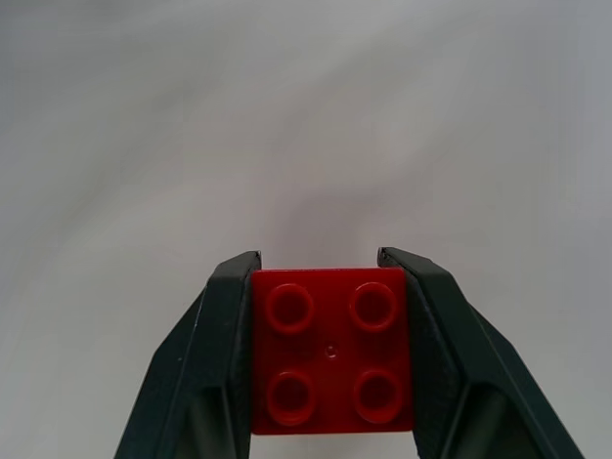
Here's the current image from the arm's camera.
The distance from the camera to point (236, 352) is 6 centimeters.
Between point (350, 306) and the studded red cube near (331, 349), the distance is 1 centimeter.
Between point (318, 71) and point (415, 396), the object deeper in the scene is point (318, 71).
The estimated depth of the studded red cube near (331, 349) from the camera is 7 centimeters.
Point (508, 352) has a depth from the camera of 6 centimeters.
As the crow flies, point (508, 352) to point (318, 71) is 13 centimeters.
